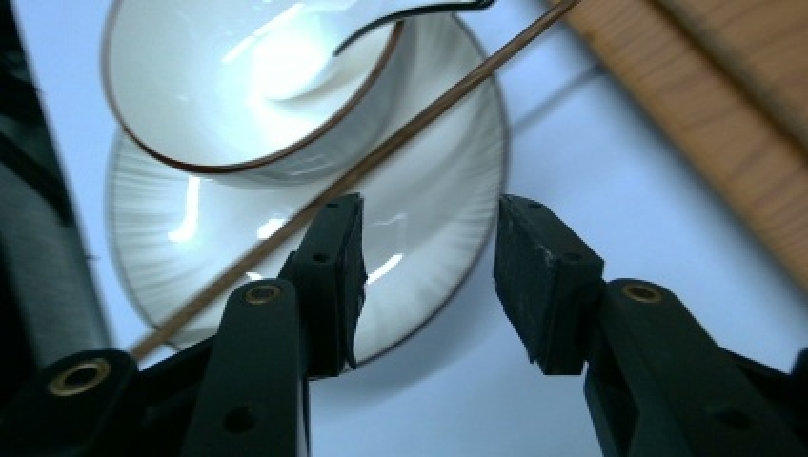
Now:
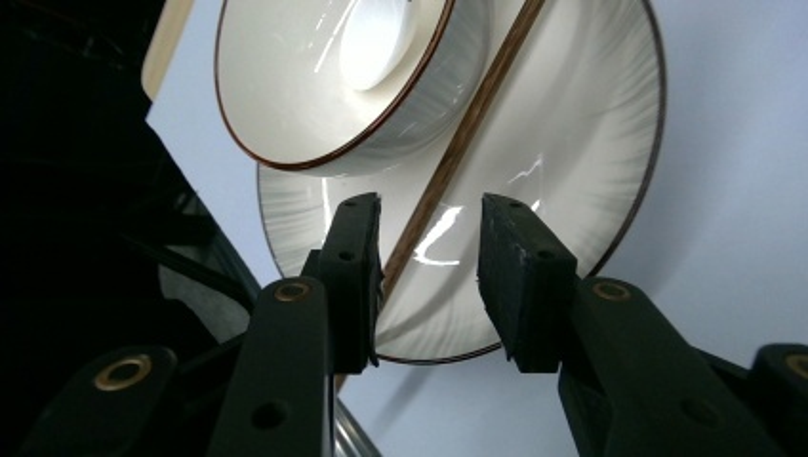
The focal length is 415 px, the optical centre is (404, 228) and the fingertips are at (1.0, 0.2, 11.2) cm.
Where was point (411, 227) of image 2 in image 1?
[260, 251]
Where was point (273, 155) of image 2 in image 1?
[164, 149]
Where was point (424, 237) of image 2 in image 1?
[266, 261]
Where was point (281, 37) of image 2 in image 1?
[188, 16]
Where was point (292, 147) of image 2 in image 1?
[185, 143]
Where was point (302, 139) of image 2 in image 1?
[196, 135]
